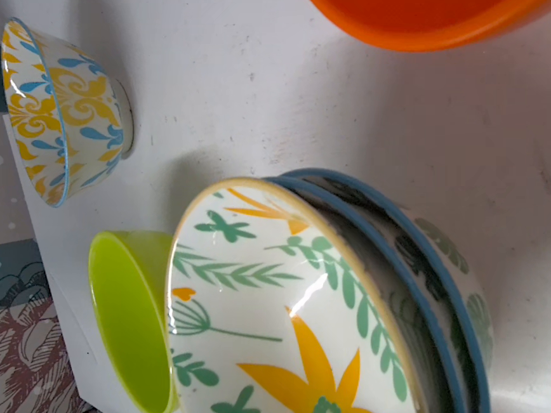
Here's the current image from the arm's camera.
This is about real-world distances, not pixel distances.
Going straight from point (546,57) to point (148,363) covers 28.6 centimeters.
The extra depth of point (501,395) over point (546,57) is 3.0 centimeters.
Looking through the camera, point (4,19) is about 60.0 centimeters away.
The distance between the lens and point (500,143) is 13.6 centimeters.
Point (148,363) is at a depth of 30.9 centimeters.
